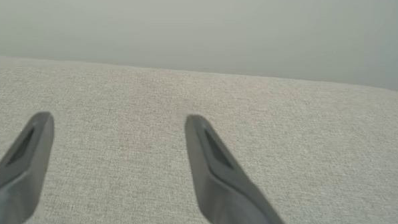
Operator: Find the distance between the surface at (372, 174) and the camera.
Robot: The surface at (372, 174) is at a depth of 348 millimetres.
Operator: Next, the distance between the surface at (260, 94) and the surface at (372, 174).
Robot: The distance of the surface at (260, 94) from the surface at (372, 174) is about 137 millimetres.
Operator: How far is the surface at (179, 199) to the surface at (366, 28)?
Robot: Measured point to point, the surface at (179, 199) and the surface at (366, 28) are 510 millimetres apart.
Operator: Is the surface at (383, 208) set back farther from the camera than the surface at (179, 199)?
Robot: Yes.
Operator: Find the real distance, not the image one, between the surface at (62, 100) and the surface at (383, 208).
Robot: The vector from the surface at (62, 100) to the surface at (383, 208) has a length of 305 millimetres.
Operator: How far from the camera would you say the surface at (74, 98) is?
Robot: The camera is separated from the surface at (74, 98) by 345 millimetres.
